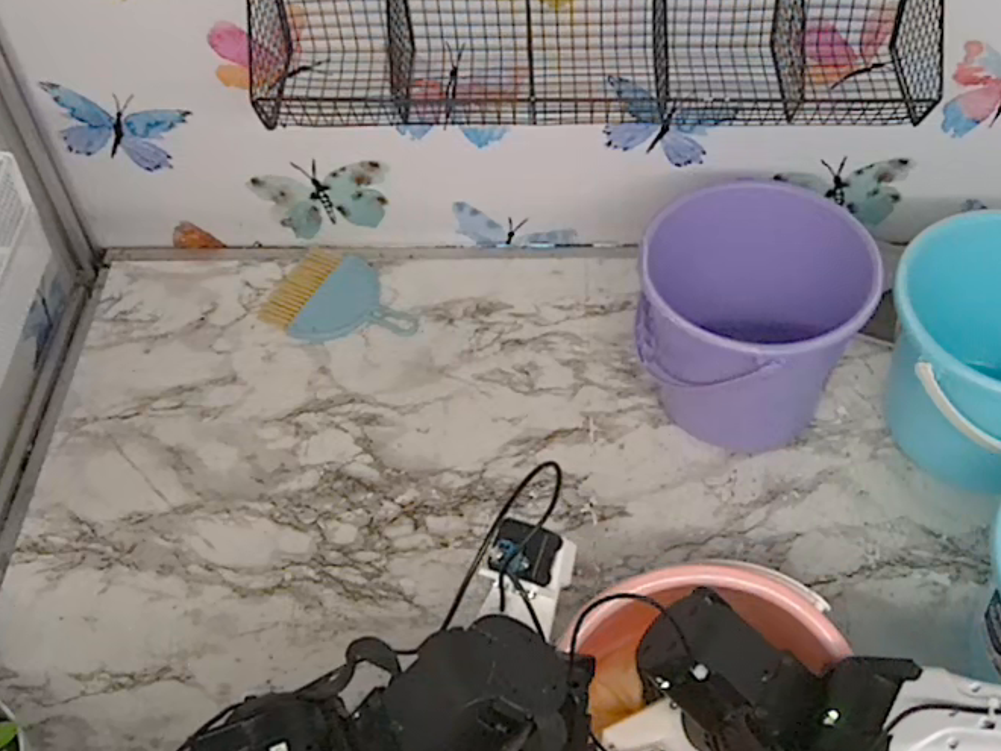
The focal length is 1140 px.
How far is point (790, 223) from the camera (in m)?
1.017
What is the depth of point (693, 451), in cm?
107.2
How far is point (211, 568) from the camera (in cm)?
99.6
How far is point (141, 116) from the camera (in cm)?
113.7
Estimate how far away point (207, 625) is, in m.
0.964
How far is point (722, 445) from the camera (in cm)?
107.4
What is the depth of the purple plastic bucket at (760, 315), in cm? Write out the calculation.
Physical size ≈ 25.7 cm
Edge pixels: (752, 452), (769, 178)
Size in the image = sqrt((769 - 752)^2 + (452 - 178)^2) = 275 px
Depth = focal length * physical size / size in the image = 1140 * 25.7 / 275 = 106.5 cm
